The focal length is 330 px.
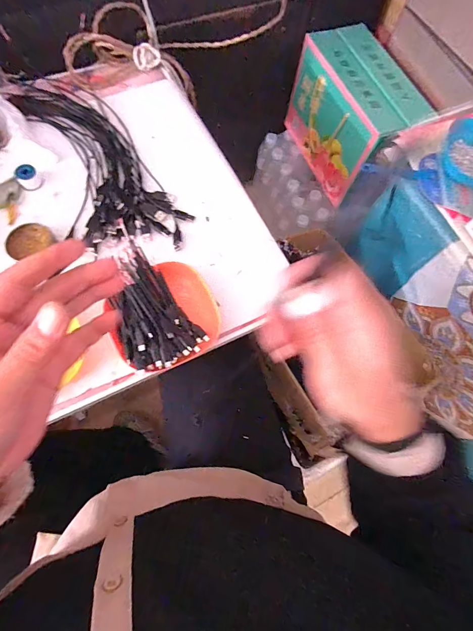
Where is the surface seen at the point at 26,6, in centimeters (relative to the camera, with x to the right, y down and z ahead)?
(-33.1, -48.6, 52.6)

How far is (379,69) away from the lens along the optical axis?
738mm

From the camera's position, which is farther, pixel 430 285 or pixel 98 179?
pixel 430 285

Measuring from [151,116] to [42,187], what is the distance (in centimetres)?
22.8

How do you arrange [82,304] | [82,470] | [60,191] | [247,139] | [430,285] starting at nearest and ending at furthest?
[82,304] < [60,191] < [430,285] < [82,470] < [247,139]

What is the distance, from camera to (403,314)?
2.237 feet

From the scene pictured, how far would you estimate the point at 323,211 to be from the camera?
0.904 meters

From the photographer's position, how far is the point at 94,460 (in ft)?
2.359

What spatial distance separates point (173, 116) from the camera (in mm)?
599

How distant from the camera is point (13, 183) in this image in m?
0.510

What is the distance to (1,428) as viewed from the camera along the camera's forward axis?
18.2cm

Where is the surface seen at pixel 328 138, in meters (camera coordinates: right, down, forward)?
(0.224, -0.432, 0.814)

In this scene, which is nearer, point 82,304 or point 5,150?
point 82,304

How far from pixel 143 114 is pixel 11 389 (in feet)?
1.876

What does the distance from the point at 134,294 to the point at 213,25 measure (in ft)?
1.897

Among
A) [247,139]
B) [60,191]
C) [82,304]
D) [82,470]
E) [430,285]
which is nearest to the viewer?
[82,304]

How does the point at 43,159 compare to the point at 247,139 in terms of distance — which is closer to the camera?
the point at 43,159

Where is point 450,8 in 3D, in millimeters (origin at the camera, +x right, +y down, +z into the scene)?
(482, -693, 753)

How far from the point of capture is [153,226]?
1.660 feet

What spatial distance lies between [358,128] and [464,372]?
539 millimetres

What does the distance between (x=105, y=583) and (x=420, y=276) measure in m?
0.608

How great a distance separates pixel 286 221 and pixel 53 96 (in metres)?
0.644

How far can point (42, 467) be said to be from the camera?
2.179 feet
